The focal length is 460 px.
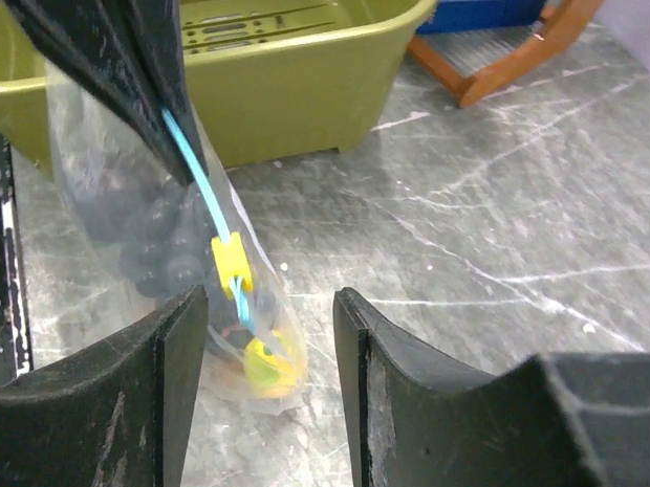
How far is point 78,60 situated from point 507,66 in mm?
473

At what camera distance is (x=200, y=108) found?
333 millimetres

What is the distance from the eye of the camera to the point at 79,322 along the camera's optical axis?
1.215 feet

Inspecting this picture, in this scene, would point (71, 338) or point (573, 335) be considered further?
point (573, 335)

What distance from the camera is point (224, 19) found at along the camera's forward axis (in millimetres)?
526

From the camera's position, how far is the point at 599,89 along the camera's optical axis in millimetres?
540

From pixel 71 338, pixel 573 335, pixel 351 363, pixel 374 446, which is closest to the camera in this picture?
pixel 374 446

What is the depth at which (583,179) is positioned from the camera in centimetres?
48.1

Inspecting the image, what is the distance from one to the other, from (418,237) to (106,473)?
1.281 feet

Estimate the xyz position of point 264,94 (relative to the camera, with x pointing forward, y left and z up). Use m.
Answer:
(0.341, 0.046, 0.113)

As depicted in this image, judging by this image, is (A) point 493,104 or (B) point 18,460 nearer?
(B) point 18,460

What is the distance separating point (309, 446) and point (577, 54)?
53.7cm

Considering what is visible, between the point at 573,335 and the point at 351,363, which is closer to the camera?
the point at 351,363

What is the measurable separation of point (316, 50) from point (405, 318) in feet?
0.748

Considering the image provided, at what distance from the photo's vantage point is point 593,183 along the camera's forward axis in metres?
0.480

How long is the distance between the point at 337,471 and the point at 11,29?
0.472 metres

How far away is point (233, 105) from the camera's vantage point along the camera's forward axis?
0.341 meters

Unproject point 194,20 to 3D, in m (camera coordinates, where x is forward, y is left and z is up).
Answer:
(0.525, 0.156, 0.265)

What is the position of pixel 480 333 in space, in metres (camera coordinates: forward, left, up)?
(0.398, -0.131, -0.077)

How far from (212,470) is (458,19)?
1.731ft

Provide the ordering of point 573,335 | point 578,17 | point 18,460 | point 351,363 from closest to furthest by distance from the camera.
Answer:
point 18,460 < point 351,363 < point 573,335 < point 578,17

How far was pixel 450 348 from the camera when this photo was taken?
390mm

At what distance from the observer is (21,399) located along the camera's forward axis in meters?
0.046
